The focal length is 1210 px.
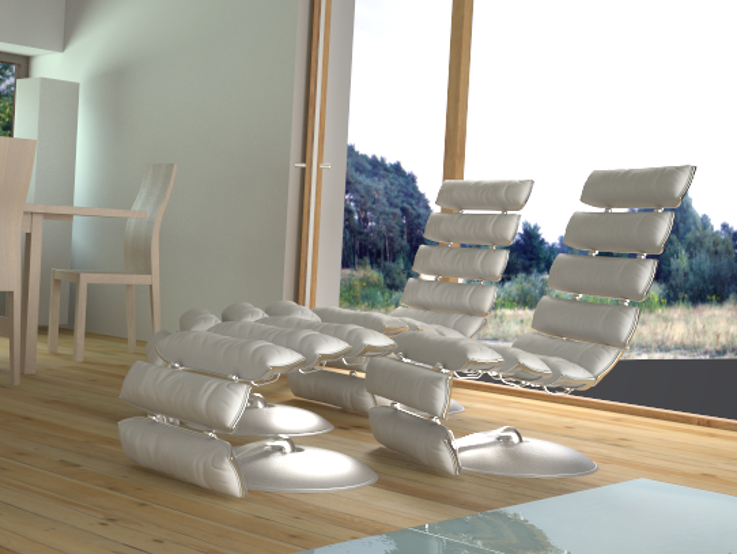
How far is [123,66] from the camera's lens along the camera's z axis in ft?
24.2

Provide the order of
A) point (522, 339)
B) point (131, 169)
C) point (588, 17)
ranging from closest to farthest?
point (522, 339), point (588, 17), point (131, 169)

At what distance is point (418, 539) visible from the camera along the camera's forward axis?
2.79 metres

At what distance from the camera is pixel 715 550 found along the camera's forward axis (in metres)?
2.85

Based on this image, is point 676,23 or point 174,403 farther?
point 676,23

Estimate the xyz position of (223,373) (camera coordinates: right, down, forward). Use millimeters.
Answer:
(-389, 259, 3232)

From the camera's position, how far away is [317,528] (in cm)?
283

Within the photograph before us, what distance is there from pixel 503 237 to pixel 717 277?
87 cm

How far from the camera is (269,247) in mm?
6460

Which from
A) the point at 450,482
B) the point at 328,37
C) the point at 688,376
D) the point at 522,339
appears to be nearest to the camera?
the point at 450,482

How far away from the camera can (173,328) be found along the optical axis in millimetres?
7000

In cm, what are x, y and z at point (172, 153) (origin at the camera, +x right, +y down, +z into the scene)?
(-115, -73, 703)

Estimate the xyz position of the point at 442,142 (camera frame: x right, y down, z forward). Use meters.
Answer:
(1.38, -2.51, 22.46)

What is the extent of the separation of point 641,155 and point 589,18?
2.21ft

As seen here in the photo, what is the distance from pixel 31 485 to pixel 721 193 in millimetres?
3037

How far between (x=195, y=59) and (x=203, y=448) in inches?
165

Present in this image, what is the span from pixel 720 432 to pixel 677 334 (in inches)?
18.0

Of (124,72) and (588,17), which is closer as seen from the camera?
(588,17)

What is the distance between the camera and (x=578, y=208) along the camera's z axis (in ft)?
17.5

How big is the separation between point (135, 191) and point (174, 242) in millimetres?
499

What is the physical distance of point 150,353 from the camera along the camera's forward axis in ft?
13.4

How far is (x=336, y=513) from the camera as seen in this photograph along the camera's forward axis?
2999 mm

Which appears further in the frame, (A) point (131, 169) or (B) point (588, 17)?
(A) point (131, 169)
